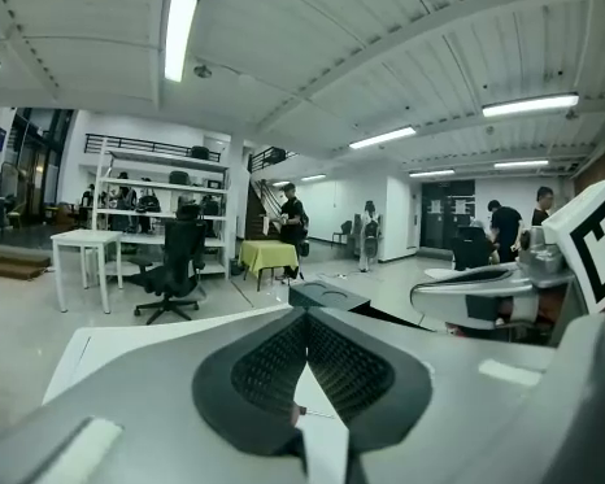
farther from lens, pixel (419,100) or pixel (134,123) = pixel (134,123)
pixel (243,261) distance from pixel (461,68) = 3.90 m
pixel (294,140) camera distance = 3.95 m
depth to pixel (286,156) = 5.91 m
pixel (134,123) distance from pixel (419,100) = 8.44 m
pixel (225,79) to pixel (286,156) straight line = 4.02 m
